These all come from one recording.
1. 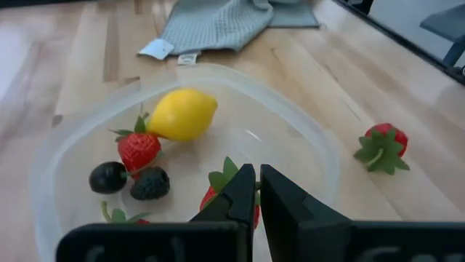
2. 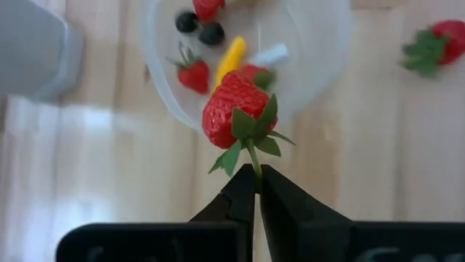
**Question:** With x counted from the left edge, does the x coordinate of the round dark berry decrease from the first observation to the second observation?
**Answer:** no

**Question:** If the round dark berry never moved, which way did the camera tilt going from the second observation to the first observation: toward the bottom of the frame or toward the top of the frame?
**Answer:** toward the top of the frame

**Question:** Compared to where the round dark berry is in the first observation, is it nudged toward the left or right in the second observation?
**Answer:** right

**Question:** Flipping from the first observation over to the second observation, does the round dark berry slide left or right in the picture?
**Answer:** right

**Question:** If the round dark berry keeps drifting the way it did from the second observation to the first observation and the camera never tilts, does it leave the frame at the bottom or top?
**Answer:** bottom

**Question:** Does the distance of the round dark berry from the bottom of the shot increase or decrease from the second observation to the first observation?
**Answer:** decrease

